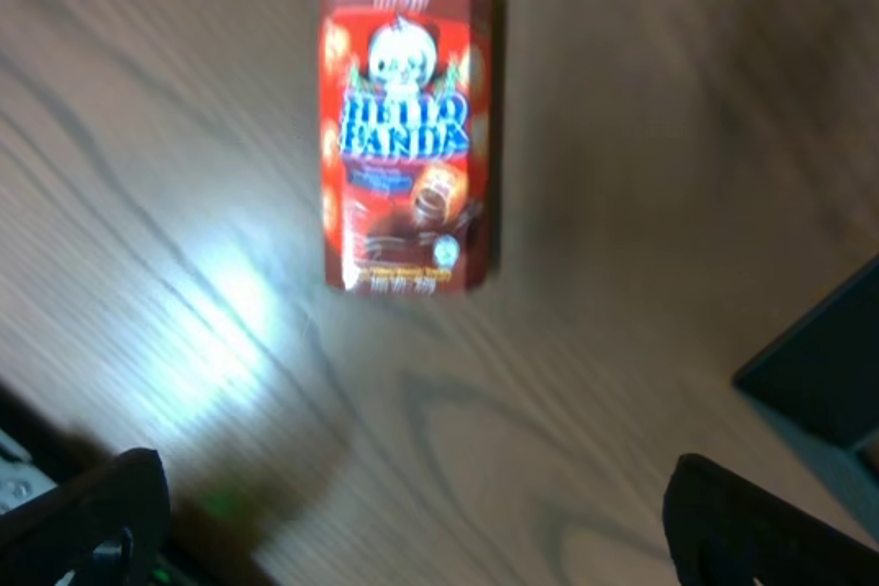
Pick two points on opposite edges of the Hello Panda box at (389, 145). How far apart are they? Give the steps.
True size ≈ 7.6 cm
Edge pixels: (321, 145), (486, 145)
Apparent size = 486 - 321 = 165 px
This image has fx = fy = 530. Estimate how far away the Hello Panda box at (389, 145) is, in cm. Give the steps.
Depth = focal length · true size / apparent size = 530 · 7.6 / 165 = 24.4 cm
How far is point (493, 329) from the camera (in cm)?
29.1
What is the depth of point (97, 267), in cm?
29.2
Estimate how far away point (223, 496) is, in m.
0.313
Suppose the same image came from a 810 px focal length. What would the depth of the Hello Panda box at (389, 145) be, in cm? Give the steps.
Depth = focal length · true size / apparent size = 810 · 7.6 / 165 = 37.3 cm
